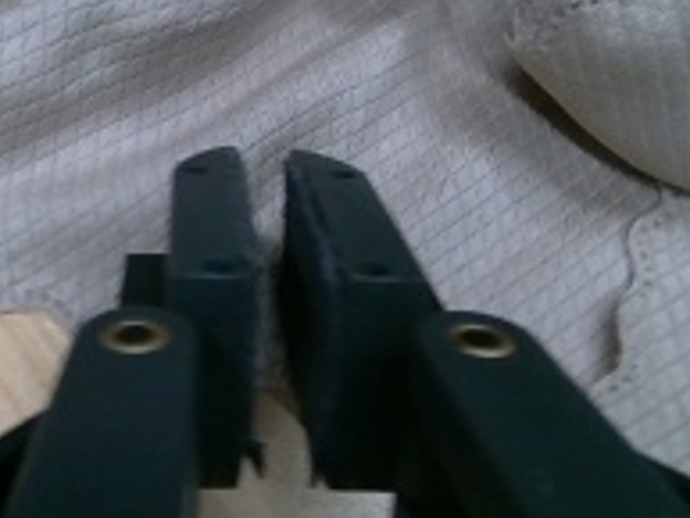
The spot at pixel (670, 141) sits 4.1 in from the camera.
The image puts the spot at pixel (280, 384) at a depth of 3.7 in.
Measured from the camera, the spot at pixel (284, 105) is 4.0 in away.
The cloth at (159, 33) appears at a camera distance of 3.8 in.
